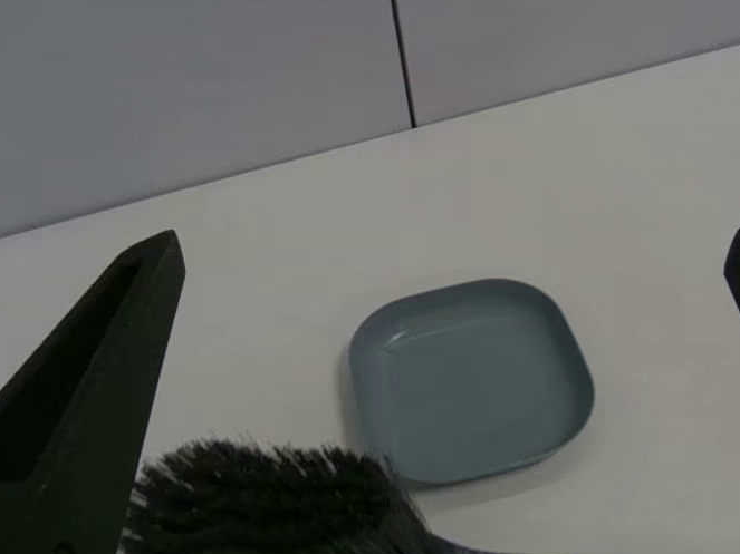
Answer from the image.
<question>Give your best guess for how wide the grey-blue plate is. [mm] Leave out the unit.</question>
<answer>138</answer>
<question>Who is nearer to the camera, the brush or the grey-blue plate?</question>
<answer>brush</answer>
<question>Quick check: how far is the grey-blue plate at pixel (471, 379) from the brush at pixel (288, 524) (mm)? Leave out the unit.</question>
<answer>162</answer>
